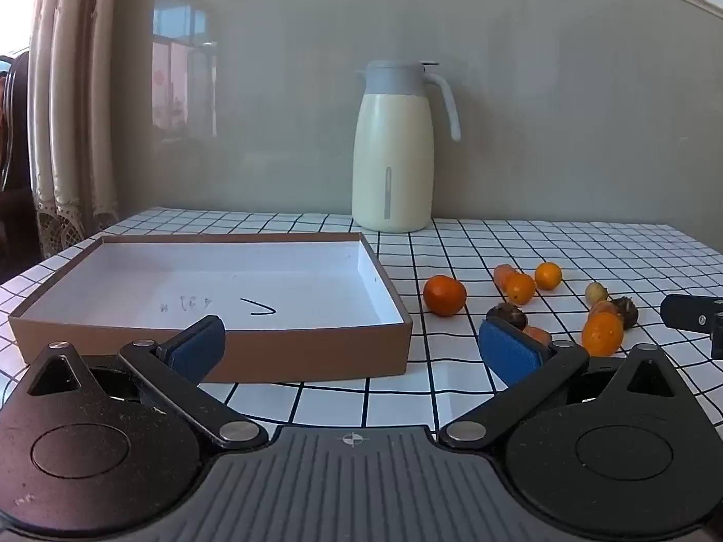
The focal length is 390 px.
Planning a pinch grasp: is the round orange at (444, 295) narrower than the 8.9 cm finger gap? Answer: yes
